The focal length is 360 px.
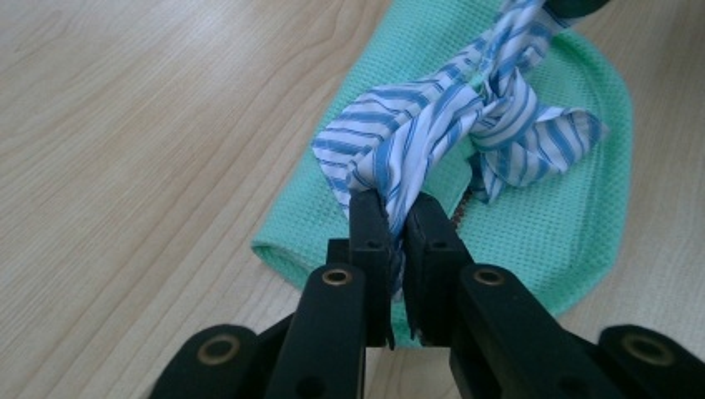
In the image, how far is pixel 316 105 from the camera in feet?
0.615

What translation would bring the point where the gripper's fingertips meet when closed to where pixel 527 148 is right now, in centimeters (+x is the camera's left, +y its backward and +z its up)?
(-5.2, -1.2, 2.5)

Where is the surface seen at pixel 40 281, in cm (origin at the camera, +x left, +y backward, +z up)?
(13.6, -15.6, -3.6)

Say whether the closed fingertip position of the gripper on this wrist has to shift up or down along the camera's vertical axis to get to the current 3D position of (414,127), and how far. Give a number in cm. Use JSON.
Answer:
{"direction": "up", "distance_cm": 2.6}

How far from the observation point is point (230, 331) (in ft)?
0.199

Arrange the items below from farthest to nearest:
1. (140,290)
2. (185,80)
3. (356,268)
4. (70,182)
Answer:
(185,80) > (70,182) > (140,290) > (356,268)

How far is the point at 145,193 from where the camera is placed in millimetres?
171

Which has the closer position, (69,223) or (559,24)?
(559,24)

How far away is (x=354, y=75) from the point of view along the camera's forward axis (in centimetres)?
17.0

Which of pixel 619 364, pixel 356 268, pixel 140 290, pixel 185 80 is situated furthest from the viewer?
pixel 185 80

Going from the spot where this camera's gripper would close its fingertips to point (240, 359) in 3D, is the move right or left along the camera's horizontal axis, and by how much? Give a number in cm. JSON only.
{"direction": "left", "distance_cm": 2.7}

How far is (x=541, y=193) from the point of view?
0.526 ft

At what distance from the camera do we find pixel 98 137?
18.5 cm

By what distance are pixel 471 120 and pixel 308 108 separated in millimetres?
110

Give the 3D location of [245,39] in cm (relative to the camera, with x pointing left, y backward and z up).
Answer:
(6.2, -20.8, 9.3)

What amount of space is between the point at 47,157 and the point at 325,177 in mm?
154

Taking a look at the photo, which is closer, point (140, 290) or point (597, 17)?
point (140, 290)

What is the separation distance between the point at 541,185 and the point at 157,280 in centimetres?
17.4

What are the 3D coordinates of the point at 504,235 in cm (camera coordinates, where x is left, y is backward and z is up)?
(-6.5, -15.4, -1.5)

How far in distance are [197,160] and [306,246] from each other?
0.086 meters

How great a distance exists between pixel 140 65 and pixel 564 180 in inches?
9.06

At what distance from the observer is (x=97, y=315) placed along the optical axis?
150 mm

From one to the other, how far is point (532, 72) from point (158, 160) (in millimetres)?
196

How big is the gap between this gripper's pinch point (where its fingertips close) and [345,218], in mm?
20

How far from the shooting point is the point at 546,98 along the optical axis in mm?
181

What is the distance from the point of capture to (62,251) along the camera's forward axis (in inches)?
6.34

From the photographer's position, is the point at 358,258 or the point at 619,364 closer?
the point at 619,364
